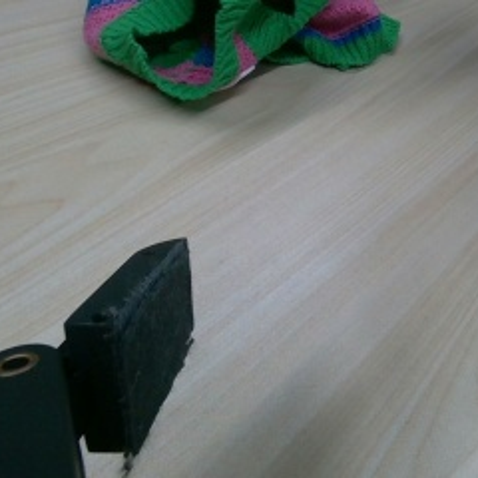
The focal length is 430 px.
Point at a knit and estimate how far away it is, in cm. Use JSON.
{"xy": [232, 30], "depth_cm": 20.0}
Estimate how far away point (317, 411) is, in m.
0.140
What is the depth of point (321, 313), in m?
0.162
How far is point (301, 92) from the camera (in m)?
0.244
